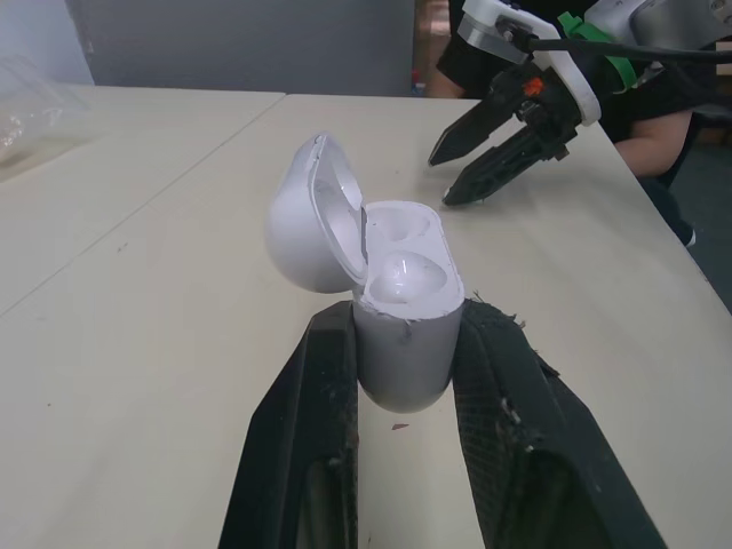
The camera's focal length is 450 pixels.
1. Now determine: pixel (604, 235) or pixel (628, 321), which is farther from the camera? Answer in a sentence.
Pixel (604, 235) is the farther one.
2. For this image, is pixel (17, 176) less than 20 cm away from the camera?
Nope.
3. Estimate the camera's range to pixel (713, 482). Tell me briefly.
Maybe 16.5 cm.
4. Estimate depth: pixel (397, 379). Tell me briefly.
Estimated at 8.3 cm.
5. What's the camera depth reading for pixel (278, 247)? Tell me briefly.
Roughly 8.3 cm from the viewpoint.
